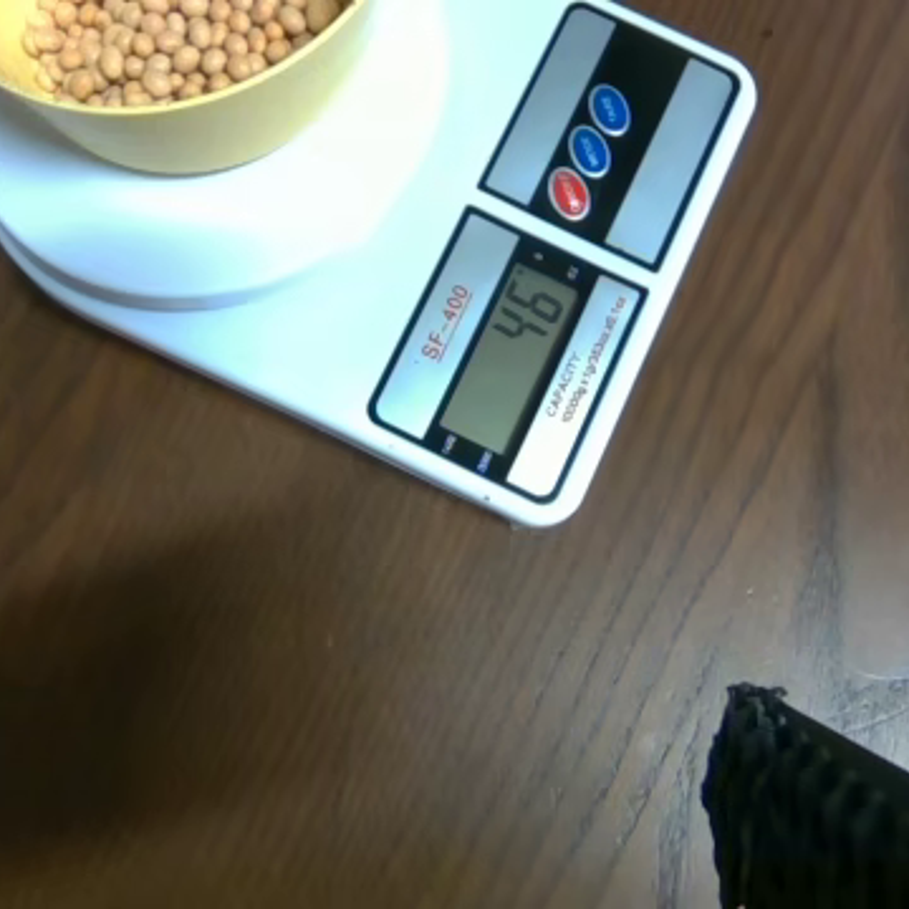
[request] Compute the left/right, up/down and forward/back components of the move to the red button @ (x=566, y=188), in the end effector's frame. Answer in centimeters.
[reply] 6.6 cm right, 3.9 cm up and 17.0 cm forward
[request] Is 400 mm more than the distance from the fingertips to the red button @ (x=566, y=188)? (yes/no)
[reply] Yes
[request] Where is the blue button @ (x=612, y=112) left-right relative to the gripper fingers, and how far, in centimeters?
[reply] 8.0 cm right
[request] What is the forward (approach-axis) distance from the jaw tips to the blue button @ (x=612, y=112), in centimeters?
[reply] About 18.3 cm
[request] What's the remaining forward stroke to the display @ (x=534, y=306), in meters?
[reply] About 0.149 m
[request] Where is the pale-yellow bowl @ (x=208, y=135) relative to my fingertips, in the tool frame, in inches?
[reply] 1.1 in left, 2.2 in up and 5.2 in forward
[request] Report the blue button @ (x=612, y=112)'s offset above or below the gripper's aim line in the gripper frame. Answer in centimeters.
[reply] 5.8 cm up
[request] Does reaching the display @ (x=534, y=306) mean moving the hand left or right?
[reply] Right
